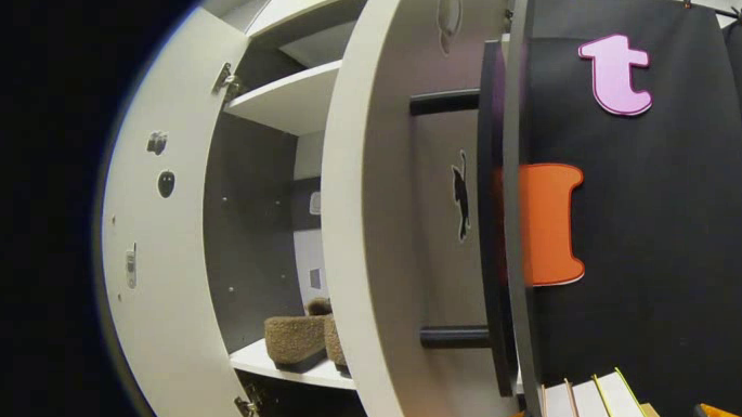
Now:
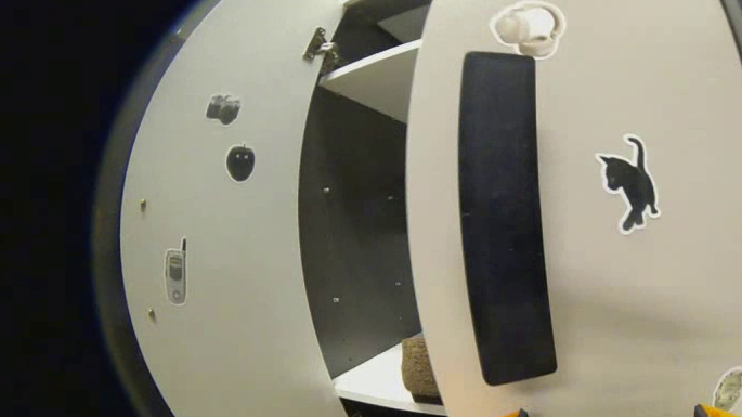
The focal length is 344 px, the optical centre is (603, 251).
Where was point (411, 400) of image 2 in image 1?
[274, 367]
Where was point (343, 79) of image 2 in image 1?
[245, 104]
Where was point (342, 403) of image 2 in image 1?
[237, 373]
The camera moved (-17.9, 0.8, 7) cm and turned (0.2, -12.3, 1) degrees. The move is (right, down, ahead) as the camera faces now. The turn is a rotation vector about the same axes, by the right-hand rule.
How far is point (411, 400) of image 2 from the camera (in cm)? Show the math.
In image 1: (274, 367)
Lens distortion: too large to triangulate
Depth by eye ≈ 30.0 cm
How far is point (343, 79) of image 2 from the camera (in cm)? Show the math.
In image 1: (245, 104)
Lens distortion: too large to triangulate
Depth by eye ≈ 31.2 cm
